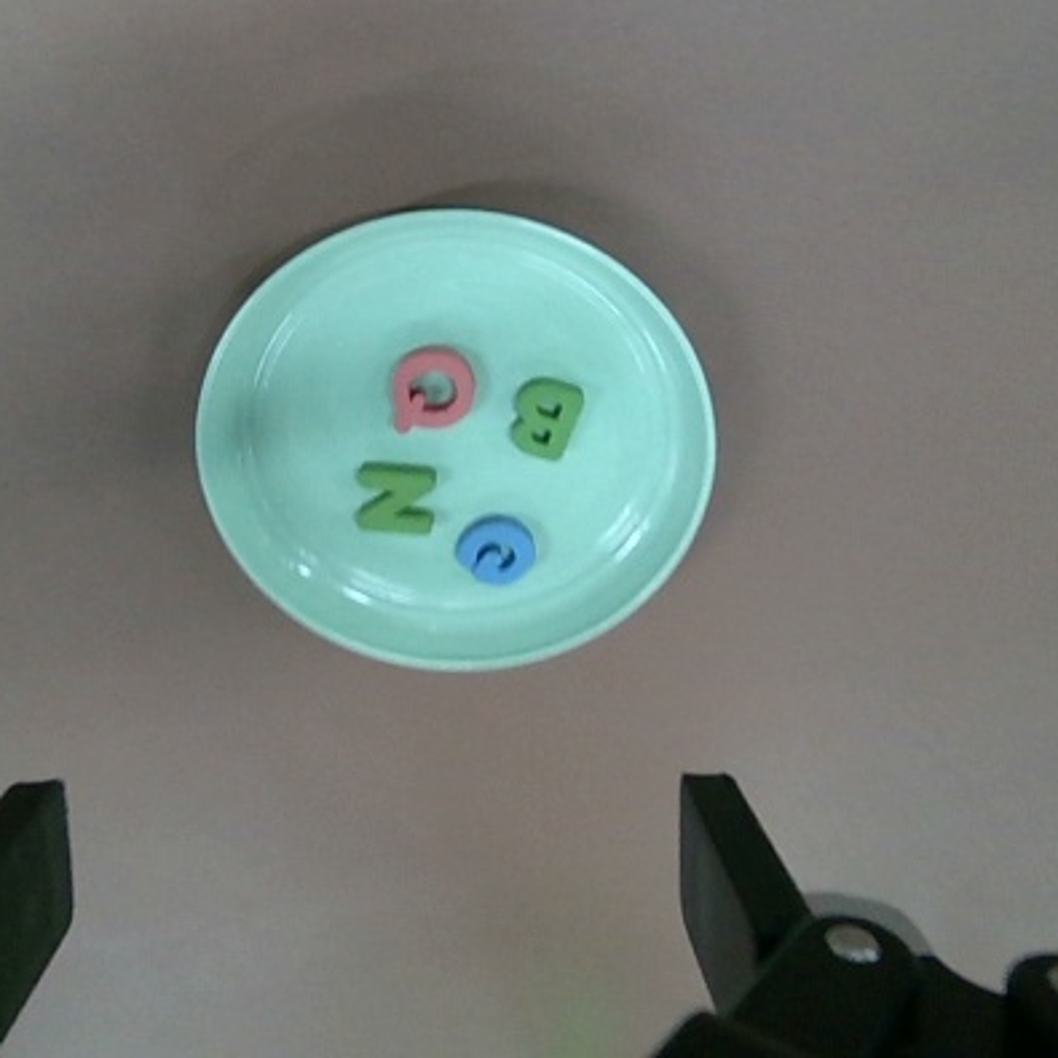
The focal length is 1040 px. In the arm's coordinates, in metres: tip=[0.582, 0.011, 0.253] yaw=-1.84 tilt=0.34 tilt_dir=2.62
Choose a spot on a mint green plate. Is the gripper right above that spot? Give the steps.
Mint green plate: at (494, 287)
Where the gripper would land: (462, 288)
Gap right in the picture: about 0.012 m
Gap up in the picture: about 0.000 m
Picture right, in the arm's axes = (cos(yaw), sin(yaw)) = (cos(-1.84), sin(-1.84)) = (-0.266, -0.964)
Picture up, in the arm's axes = (-sin(yaw), cos(yaw)) = (0.964, -0.266)
Move = gap right * picture right + gap up * picture up = 0.012 * (-0.266, -0.964) + 0.000 * (0.964, -0.266) = (-0.003, -0.012) m
Target = tip + move = (0.582, 0.011) + (-0.003, -0.012) = (0.579, -0.001) m
Distance to move = sqrt((-0.003)^2 + (-0.012)^2) = 0.012 m
Lined up (within 0.02 m)? 0.012 < 0.02, so yes
